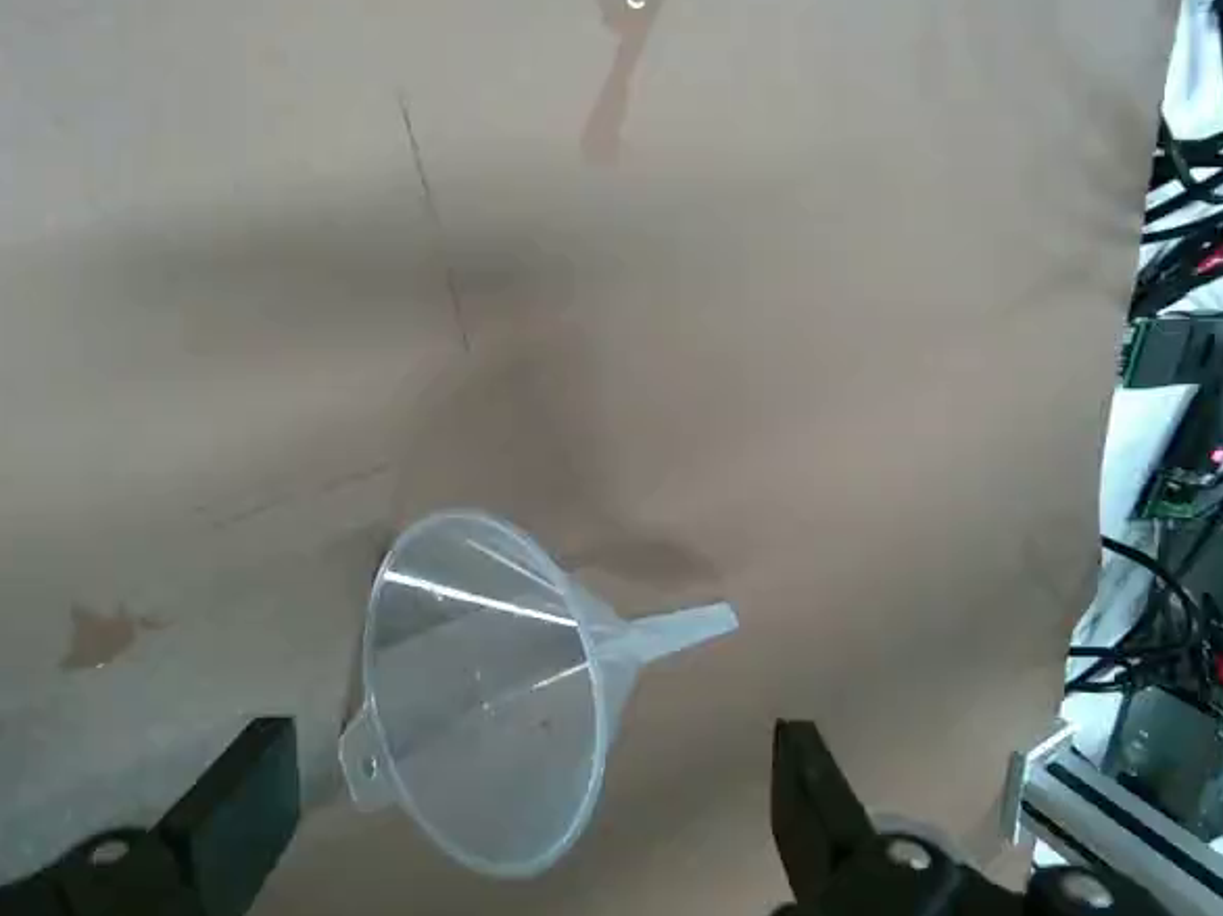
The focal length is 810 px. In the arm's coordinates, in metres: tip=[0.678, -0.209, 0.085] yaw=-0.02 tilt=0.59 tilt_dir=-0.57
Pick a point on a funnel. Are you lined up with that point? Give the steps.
Funnel: pixel (499, 670)
Spot straight below the gripper: (406, 554)
Gap right in the picture ≈ 0.025 m
Gap up in the picture ≈ -0.049 m
Picture right, in the arm's axes = (cos(yaw), sin(yaw)) = (cos(-0.02), sin(-0.02)) = (1.000, -0.020)
Picture up, in the arm's axes = (-sin(yaw), cos(yaw)) = (0.020, 1.000)
Move = gap right × picture right + gap up × picture up = 0.025 × (1.000, -0.020) + (-0.049) × (0.020, 1.000) = (0.024, -0.050) m
Goal = tip + move = (0.678, -0.209) + (0.024, -0.050) = (0.702, -0.259) m
Distance to move = √(0.024² + (-0.050)²) = 0.055 m
Lined up (within 0.02 m)? 0.055 ≥ 0.02, so no
